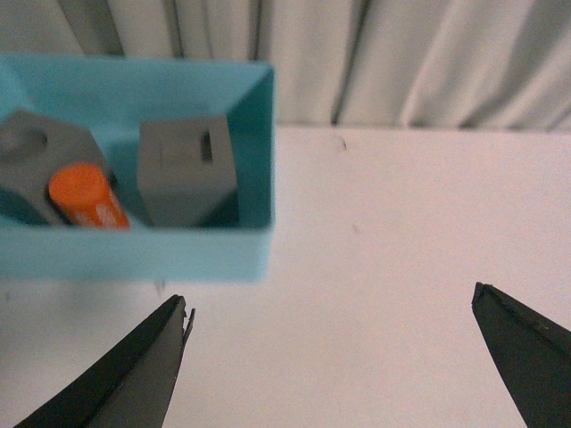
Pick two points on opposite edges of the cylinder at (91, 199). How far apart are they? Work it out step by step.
Real span ≈ 4.9 cm
Endpoints: (63, 215), (112, 188)
Span in pixels = √((112 - 63)² + (215 - 188)²) = 56 px
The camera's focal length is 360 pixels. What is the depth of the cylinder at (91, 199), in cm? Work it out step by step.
Depth = focal length · real span / span in pixels = 360 · 4.9 / 56 = 31.5 cm
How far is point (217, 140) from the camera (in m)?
0.373
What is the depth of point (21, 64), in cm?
39.5
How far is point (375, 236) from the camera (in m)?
0.418
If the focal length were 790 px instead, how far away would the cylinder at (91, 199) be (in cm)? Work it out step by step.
Depth = focal length · real span / span in pixels = 790 · 4.9 / 56 = 69.1 cm
